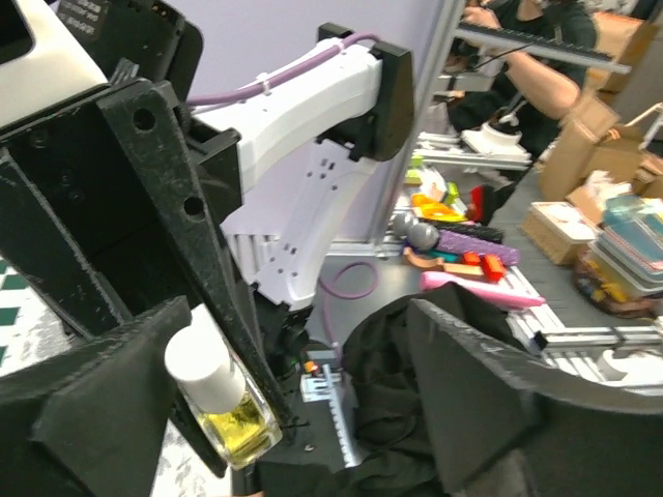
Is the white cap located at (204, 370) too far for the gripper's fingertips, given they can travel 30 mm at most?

yes

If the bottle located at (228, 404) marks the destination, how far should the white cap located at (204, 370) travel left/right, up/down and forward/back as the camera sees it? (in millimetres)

3 right, 15 down, 18 forward

